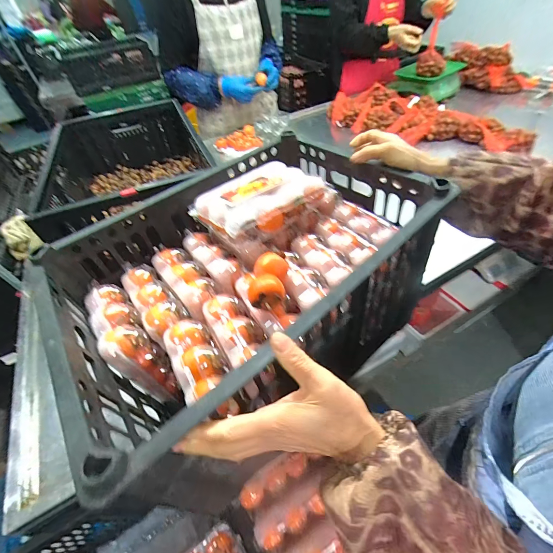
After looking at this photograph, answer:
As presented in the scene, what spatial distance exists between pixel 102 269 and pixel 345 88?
1377mm

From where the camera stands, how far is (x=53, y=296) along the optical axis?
1.051 feet

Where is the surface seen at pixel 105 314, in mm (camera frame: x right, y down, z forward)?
(-229, 51, 376)

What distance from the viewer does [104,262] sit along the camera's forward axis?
0.422 meters

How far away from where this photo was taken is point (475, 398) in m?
0.558

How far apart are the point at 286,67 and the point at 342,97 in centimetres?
75.7

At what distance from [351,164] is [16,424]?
68.1 centimetres

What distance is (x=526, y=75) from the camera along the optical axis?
1274 mm

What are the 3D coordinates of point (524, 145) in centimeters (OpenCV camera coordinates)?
(82.0, -43.2, 92.9)

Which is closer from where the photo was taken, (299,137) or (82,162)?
(82,162)

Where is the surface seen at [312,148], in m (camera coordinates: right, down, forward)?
(0.063, -0.220, 0.484)

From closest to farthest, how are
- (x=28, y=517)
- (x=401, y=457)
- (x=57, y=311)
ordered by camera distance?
(x=401, y=457) < (x=57, y=311) < (x=28, y=517)

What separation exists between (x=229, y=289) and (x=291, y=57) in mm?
1922

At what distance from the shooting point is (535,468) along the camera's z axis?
0.698ft

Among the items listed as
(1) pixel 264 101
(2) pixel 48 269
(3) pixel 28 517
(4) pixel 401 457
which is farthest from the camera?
(1) pixel 264 101

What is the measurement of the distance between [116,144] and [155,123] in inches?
5.98

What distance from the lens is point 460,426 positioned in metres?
0.478

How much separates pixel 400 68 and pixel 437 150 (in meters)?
0.690

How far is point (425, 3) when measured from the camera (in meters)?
1.118

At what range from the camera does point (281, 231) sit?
422mm

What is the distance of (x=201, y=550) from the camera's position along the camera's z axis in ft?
1.551

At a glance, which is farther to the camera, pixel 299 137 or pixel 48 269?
pixel 299 137

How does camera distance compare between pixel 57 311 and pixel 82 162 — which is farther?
pixel 82 162
